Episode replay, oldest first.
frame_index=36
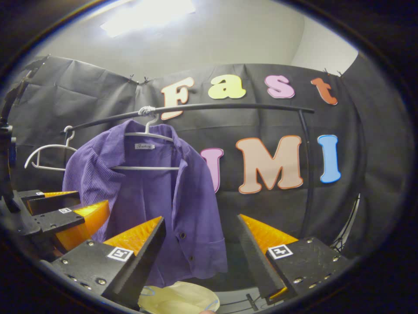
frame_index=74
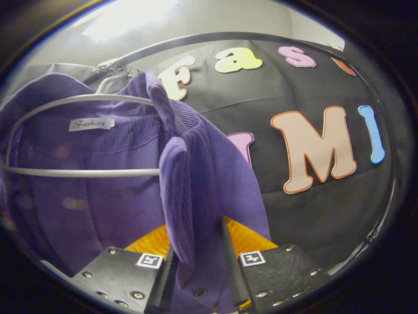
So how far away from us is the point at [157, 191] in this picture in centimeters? I'd say 14.0 cm.
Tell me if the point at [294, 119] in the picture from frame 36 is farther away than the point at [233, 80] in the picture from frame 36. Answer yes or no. No.
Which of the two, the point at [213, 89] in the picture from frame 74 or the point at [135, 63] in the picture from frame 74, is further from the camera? It would be the point at [135, 63] in the picture from frame 74.
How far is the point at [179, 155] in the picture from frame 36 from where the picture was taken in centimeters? The camera is 38.6 cm from the point at [179, 155] in the picture from frame 36.
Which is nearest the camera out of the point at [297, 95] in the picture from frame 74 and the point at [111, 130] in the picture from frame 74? The point at [111, 130] in the picture from frame 74, it seems.
